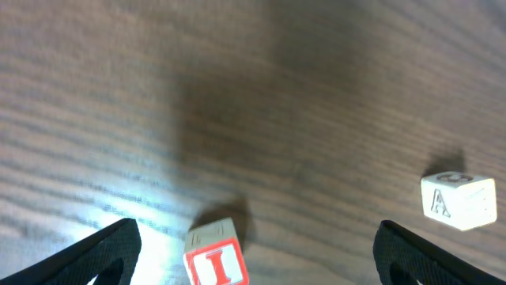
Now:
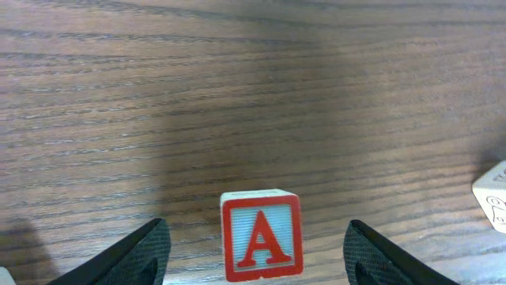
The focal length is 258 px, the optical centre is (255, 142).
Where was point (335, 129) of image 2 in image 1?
out of view
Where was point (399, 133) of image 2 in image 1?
out of view
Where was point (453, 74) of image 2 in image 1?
out of view
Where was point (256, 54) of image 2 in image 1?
out of view
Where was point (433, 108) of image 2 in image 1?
out of view
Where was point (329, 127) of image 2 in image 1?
out of view
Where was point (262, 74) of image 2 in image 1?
out of view
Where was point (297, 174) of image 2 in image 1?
out of view
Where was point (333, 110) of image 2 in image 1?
out of view
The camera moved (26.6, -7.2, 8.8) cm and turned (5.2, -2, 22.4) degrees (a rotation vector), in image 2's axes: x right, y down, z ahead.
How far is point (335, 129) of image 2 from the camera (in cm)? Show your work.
In image 1: out of view, so can't triangulate
Depth by eye: about 13.5 cm
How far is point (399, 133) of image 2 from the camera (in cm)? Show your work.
In image 1: out of view, so can't triangulate
Depth by eye: about 14.1 cm
